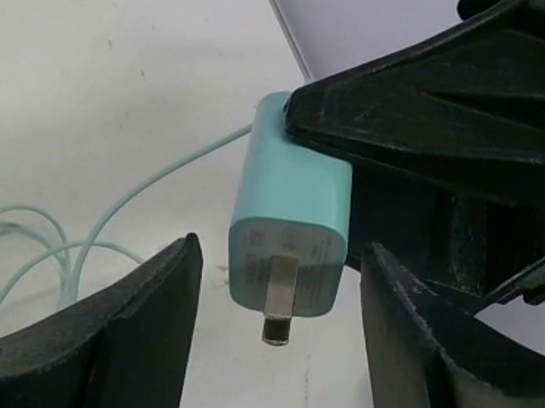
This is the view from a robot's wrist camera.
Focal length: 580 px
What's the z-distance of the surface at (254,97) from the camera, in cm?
61.6
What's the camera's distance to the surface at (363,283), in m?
0.142
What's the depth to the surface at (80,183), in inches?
16.3
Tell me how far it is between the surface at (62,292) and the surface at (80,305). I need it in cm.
29.4
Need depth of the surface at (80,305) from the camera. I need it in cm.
10.1
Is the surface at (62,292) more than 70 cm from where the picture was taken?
no
